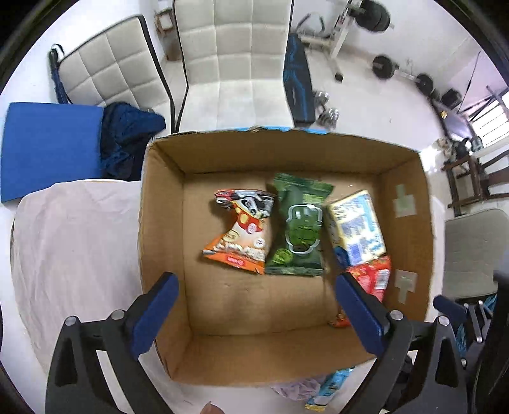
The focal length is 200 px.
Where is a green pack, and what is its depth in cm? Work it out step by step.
Location: (294, 252)
Edges: (294, 274), (304, 178)
Span in the image = √((304 - 294)² + (274 - 178)²) = 97 px
Real span ≈ 13.2 cm
Distance = focal length × real span / span in the image = 200 × 13.2 / 97 = 27.2 cm
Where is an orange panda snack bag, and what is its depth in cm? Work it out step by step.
Location: (241, 247)
Edges: (232, 265), (248, 189)
Span in the image = √((248 - 232)² + (265 - 189)²) = 78 px
Real span ≈ 10.3 cm
Distance = focal length × real span / span in the image = 200 × 10.3 / 78 = 26.4 cm
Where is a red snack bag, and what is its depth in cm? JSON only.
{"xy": [372, 275], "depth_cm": 23.2}
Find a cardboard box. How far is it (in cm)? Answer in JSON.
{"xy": [235, 326], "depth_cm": 25.7}
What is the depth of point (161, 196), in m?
0.202
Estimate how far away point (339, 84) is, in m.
1.247
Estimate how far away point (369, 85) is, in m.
1.291
